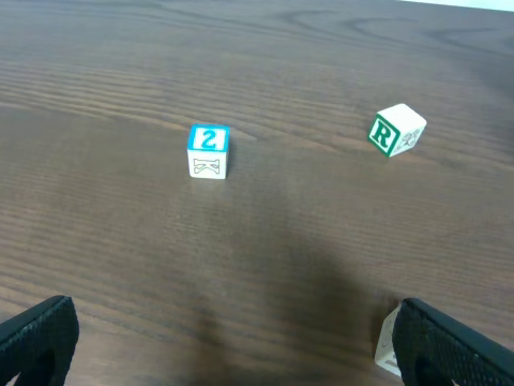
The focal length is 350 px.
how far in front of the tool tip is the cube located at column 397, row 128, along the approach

20.5 centimeters.

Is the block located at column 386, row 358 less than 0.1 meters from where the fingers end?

No.

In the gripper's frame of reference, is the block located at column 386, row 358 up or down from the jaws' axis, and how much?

Down by 9.2 centimeters.

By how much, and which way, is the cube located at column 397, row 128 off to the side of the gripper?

Right by 13.4 centimeters.

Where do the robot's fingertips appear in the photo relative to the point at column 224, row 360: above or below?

Above.

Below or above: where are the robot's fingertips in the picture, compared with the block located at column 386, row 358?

Above.

